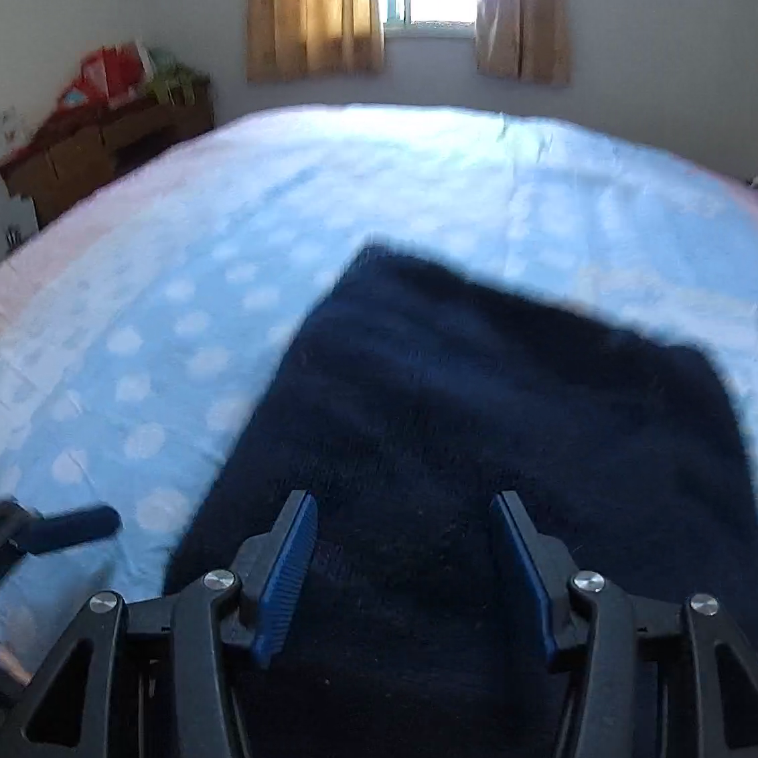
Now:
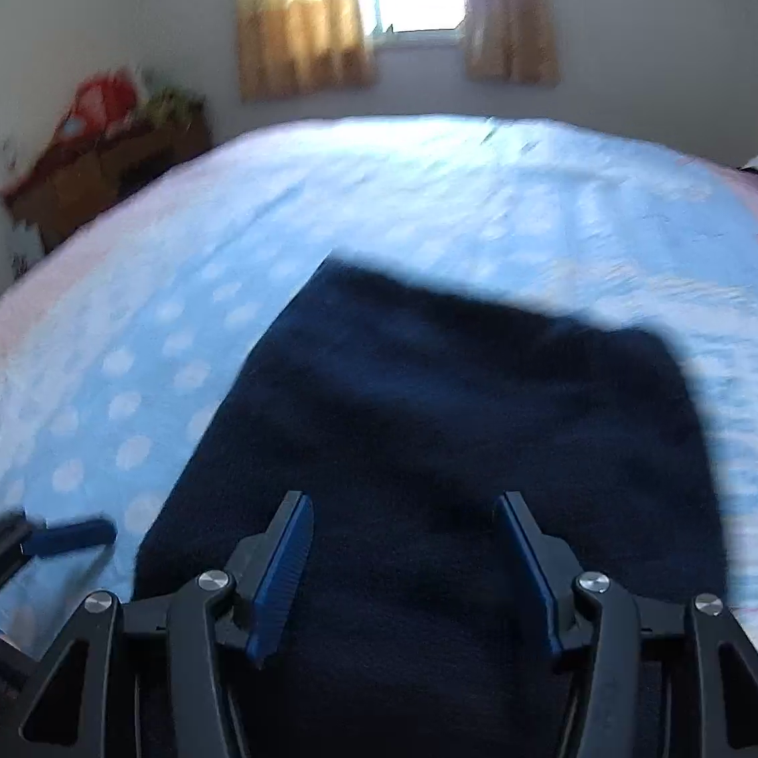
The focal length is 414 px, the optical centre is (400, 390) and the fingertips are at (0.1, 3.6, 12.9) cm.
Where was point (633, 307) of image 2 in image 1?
[659, 318]
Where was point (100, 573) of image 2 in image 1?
[110, 571]
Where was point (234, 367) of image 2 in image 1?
[270, 355]
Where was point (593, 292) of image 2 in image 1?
[617, 299]
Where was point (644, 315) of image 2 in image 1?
[671, 326]
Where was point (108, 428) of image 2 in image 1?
[114, 413]
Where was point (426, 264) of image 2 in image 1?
[463, 258]
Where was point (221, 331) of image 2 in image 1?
[241, 314]
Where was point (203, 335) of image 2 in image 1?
[221, 317]
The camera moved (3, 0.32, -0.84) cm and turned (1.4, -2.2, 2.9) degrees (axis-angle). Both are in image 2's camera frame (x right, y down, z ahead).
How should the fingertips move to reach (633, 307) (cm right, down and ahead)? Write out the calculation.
Match in image 1: (659, 318)
Lens distortion: too large to triangulate
Depth ≈ 28.7 cm
Right of the camera ≈ 18.5 cm
Down from the camera ≈ -6.6 cm
Offset = (right, down, depth) - fingertips = (18.5, -6.6, 28.7) - (0.1, 3.6, 12.9) = (18.4, -10.2, 15.8) cm
Would closing now pinch that exact spot? no
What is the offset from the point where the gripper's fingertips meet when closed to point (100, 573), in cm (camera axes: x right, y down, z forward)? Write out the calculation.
Match in image 1: (110, 571)
Lens distortion: too large to triangulate
Depth ≈ 16.4 cm
Right of the camera ≈ -16.4 cm
Down from the camera ≈ 10.0 cm
Offset = (right, down, depth) - fingertips = (-16.4, 10.0, 16.4) - (0.1, 3.6, 12.9) = (-16.5, 6.4, 3.5) cm
Would closing now pinch that exact spot? no
